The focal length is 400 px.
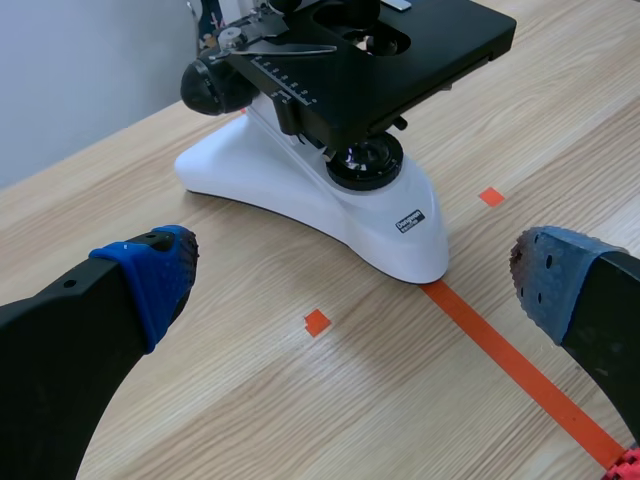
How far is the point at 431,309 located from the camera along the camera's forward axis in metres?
0.329

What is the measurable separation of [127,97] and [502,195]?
128.8 cm

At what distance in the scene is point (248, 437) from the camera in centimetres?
29.0

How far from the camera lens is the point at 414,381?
298mm

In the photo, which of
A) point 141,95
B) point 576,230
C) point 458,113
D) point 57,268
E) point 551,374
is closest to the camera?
point 551,374

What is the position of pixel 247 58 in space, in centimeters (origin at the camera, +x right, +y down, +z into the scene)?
(-4.6, -11.4, 23.6)

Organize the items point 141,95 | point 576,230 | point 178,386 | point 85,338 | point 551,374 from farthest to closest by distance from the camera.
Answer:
point 141,95 → point 576,230 → point 178,386 → point 551,374 → point 85,338

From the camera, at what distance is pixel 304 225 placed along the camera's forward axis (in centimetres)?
39.3

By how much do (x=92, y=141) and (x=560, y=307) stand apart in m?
1.475

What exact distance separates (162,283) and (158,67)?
4.804 feet

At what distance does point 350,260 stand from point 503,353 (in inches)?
5.81

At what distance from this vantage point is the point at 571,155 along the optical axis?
0.405m

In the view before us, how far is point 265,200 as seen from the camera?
1.226ft

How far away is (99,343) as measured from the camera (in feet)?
0.256

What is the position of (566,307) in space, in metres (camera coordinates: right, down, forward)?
(0.057, 0.014, 0.091)

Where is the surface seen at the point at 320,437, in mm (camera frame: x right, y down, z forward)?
(-2, 138, 284)

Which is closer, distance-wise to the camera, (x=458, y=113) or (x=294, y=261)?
(x=294, y=261)

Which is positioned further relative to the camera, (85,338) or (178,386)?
(178,386)

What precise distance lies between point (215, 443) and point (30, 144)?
125.7 centimetres

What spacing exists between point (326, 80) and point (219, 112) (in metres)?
0.148

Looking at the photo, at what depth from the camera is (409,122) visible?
46.0 centimetres

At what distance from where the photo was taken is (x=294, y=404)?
0.982 ft
